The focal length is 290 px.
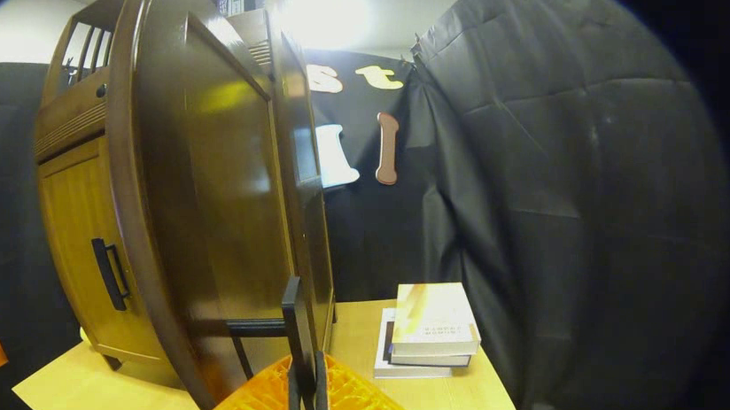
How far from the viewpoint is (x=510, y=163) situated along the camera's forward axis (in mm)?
820

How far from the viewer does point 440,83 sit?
118.7cm

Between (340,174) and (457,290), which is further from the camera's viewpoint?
(340,174)

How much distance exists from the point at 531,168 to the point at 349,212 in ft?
2.072

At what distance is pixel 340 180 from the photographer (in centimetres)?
86.7

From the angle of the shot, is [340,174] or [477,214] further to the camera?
[477,214]

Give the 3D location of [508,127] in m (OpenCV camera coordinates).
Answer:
(0.463, -0.285, 0.787)

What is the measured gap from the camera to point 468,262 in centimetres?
115.1

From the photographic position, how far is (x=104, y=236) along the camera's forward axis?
0.323 metres

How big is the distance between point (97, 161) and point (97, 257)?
0.184 metres

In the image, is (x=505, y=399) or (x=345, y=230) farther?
(x=345, y=230)

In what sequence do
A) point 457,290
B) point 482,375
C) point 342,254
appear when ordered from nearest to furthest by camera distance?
point 482,375, point 457,290, point 342,254

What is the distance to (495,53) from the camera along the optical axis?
738mm

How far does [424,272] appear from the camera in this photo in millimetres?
1156

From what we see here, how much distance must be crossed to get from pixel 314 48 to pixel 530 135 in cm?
117.2

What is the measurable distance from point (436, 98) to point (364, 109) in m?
0.396

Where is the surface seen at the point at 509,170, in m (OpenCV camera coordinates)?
(0.472, -0.136, 0.831)

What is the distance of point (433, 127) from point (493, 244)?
2.210 ft

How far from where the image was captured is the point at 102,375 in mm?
355

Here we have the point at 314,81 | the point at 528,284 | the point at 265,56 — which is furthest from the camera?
the point at 314,81

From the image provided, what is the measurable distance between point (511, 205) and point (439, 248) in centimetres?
42.4

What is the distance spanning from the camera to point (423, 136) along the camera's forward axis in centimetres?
129.4

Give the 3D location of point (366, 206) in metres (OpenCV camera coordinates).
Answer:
(0.006, 0.007, 1.045)
